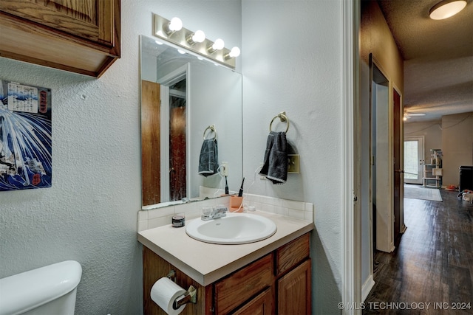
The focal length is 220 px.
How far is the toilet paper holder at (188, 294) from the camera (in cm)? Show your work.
Edge pixels: (173, 269), (180, 307)
Actual size ≈ 14.2 cm
Size in the image = √((180 - 173)² + (307 - 269)²) = 39 px
Depth = focal length × actual size / size in the image = 220 × 14.2 / 39 = 80.1 cm
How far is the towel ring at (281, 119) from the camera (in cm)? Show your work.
Edge pixels: (285, 112), (285, 133)
Actual size ≈ 14.0 cm
Size in the image = 133 - 112 = 21 px
Depth = focal length × actual size / size in the image = 220 × 14.0 / 21 = 146.7 cm
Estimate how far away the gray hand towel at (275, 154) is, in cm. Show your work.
Edge pixels: (278, 131), (273, 184)
Actual size ≈ 33.5 cm
Size in the image = √((278 - 273)² + (184 - 131)²) = 53 px
Depth = focal length × actual size / size in the image = 220 × 33.5 / 53 = 139.1 cm
